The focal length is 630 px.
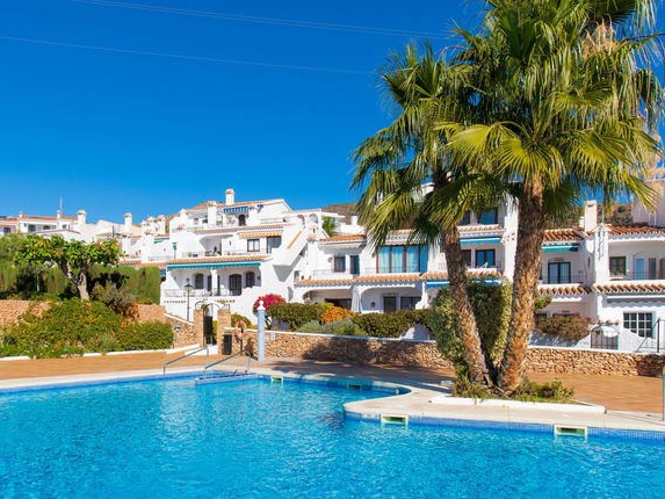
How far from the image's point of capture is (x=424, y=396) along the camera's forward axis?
1612 cm

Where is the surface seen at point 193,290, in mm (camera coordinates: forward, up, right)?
(47575, -3176, -10721)

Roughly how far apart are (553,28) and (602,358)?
12.3 meters

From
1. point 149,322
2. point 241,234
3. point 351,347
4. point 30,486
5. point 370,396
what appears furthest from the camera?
point 241,234

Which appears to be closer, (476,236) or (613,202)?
(613,202)

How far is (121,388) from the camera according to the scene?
1984 centimetres

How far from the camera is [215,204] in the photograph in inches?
2232

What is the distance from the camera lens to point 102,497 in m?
9.65

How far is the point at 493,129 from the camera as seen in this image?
1294 cm

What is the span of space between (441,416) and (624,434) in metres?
3.59

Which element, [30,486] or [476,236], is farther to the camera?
[476,236]

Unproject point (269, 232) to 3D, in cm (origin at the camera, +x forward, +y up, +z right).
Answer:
(4844, 130, -489)

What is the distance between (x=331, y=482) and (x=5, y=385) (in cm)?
1217

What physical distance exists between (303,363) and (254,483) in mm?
14683

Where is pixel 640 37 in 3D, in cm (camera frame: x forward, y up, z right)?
(1344, 439, 636)

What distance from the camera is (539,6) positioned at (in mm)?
13021

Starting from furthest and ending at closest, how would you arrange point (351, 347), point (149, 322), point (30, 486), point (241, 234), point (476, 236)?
1. point (241, 234)
2. point (476, 236)
3. point (149, 322)
4. point (351, 347)
5. point (30, 486)

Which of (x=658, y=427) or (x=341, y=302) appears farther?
(x=341, y=302)

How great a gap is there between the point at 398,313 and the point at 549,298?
23.1 ft

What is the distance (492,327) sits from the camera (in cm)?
1592

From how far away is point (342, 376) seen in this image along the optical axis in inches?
804

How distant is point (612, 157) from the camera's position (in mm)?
12427

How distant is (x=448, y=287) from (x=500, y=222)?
954 inches
